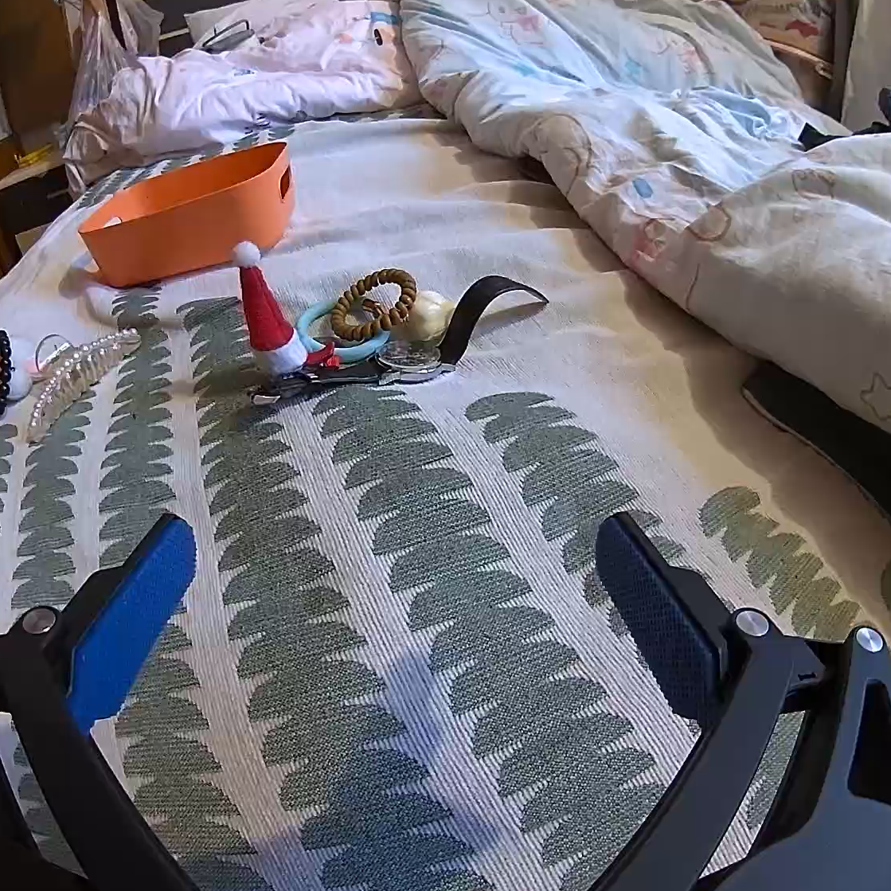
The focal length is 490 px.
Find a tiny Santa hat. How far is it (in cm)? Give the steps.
Position in the image: (276, 345)
Edges: (233, 256), (288, 373)
Apparent span = √((288 − 233)² + (373 − 256)²) = 129 px
Actual span ≈ 6.7 cm
Depth = focal length × actual span / apparent span = 490 × 6.7 / 129 = 25.4 cm
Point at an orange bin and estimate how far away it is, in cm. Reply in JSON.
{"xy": [179, 222], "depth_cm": 35.2}
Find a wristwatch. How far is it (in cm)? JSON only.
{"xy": [400, 362], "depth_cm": 26.5}
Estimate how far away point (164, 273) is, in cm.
38.8
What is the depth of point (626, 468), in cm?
19.9
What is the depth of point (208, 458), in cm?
23.1
